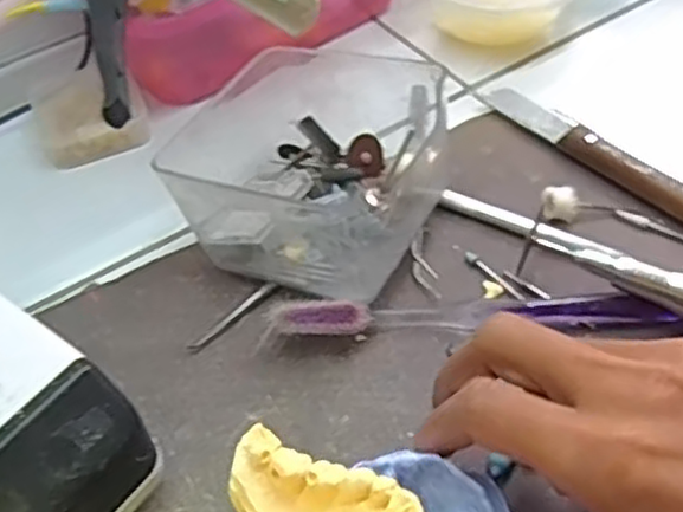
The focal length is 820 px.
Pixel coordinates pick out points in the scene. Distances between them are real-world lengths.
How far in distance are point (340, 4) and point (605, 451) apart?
323 mm

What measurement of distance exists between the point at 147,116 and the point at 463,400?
0.26m

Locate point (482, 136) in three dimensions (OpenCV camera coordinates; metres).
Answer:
(0.071, -0.061, 0.417)

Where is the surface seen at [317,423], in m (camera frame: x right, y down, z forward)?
(-0.009, 0.064, 0.316)

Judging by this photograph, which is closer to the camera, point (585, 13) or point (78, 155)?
point (78, 155)

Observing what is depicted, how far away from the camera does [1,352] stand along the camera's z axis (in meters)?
0.26

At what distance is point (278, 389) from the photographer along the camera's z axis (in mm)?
327

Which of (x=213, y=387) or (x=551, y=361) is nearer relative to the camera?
(x=551, y=361)

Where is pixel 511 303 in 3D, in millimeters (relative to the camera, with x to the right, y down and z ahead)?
(71, 20, 347)

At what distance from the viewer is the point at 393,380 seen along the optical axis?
0.33m

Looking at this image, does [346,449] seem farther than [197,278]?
No

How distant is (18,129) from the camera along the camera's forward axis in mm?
420

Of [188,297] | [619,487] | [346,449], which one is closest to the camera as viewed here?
[619,487]

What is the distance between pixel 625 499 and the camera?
218 millimetres

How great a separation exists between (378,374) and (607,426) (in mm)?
120

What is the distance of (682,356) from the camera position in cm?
24.1

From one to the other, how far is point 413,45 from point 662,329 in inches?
8.79

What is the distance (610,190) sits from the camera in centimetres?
38.4

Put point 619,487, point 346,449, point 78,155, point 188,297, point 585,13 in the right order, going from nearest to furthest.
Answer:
point 619,487 < point 346,449 < point 188,297 < point 78,155 < point 585,13

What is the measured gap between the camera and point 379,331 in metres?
0.34

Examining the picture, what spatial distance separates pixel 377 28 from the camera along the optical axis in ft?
1.61

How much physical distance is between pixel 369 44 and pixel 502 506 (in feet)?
1.01

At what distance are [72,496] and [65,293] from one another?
0.14 metres
